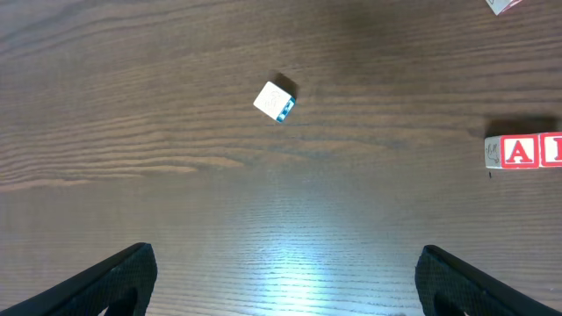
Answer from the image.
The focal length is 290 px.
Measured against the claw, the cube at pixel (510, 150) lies right.
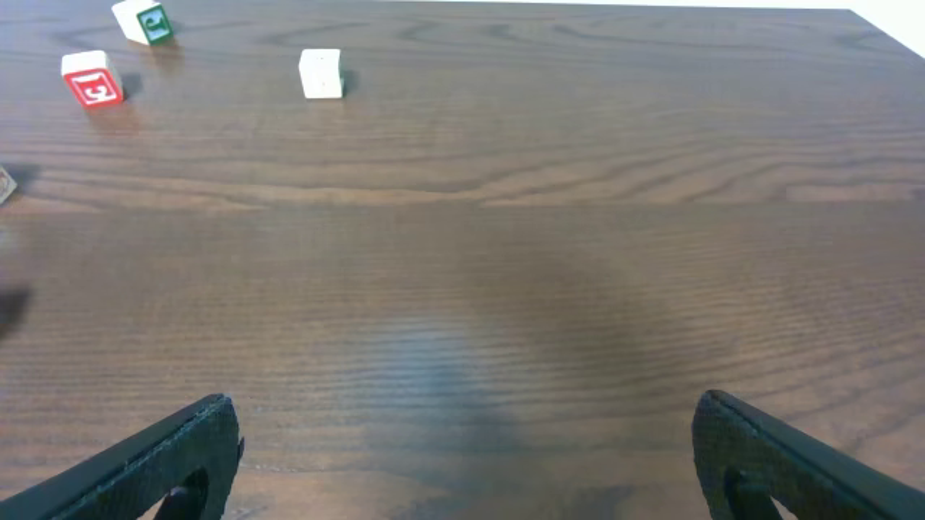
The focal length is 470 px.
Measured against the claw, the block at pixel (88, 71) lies left.
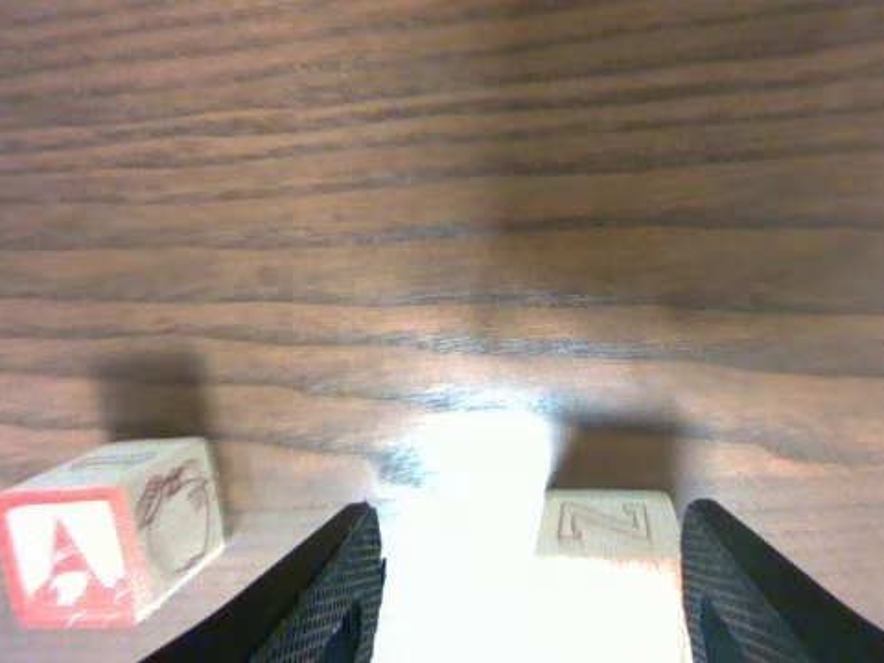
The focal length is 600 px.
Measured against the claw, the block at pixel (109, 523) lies left.
